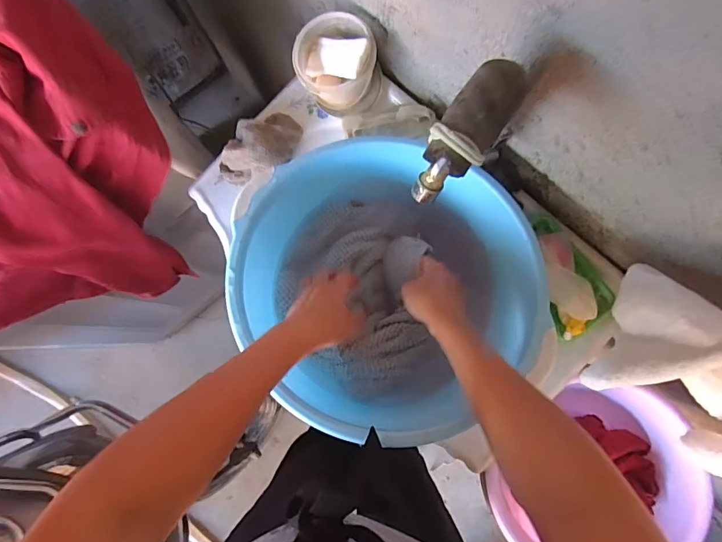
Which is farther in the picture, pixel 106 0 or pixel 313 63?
pixel 106 0

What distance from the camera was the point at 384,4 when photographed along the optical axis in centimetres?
57.0

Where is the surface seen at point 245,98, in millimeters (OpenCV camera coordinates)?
(-413, -619, 1552)

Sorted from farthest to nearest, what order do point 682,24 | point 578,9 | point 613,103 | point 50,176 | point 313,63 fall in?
point 313,63 → point 50,176 → point 613,103 → point 578,9 → point 682,24

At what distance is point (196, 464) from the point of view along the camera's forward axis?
1.138 ft

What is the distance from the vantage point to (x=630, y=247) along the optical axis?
1.892 feet

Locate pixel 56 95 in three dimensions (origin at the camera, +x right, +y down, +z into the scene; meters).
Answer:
(-0.361, -0.208, 0.509)

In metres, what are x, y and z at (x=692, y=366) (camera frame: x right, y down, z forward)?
(0.328, 0.094, 0.441)

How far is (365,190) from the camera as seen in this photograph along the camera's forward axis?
627 mm

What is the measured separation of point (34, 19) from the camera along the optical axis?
50.8 cm

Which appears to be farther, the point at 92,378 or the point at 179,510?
the point at 92,378

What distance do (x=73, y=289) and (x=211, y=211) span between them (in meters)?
0.323

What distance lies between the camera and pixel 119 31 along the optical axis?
1242 mm

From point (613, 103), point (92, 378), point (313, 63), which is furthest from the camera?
point (92, 378)

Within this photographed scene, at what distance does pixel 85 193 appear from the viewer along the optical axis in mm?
563

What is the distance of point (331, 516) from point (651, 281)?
1.355 ft

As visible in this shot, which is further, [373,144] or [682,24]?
[373,144]

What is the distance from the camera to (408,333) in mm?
586

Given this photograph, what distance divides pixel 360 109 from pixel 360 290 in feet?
0.946

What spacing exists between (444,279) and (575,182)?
0.226m

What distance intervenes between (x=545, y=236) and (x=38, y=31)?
27.30 inches

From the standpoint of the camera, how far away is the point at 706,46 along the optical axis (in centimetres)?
31.3

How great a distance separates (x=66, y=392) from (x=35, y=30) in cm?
131.6
